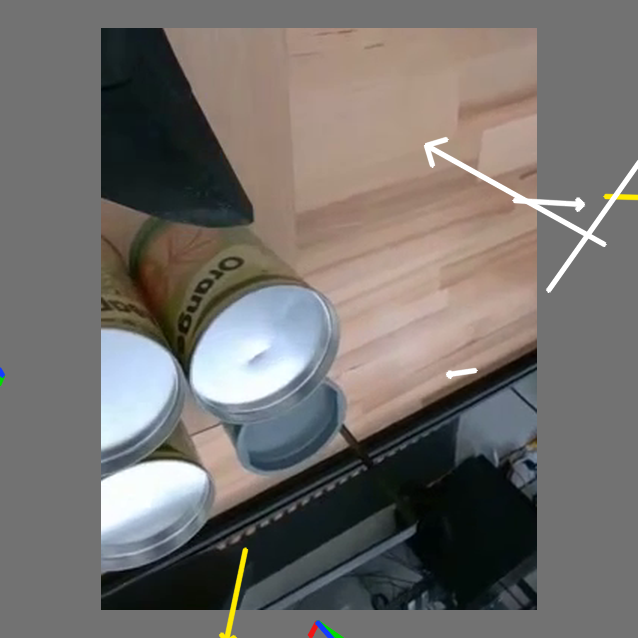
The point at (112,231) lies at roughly 243 mm from the camera.
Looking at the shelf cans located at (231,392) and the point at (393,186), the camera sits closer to the shelf cans located at (231,392).
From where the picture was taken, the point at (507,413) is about 2588 mm away.
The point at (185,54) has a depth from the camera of 225 mm.
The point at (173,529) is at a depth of 227 mm.
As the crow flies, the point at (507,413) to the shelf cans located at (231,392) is 2646 mm.
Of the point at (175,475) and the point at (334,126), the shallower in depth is the point at (175,475).
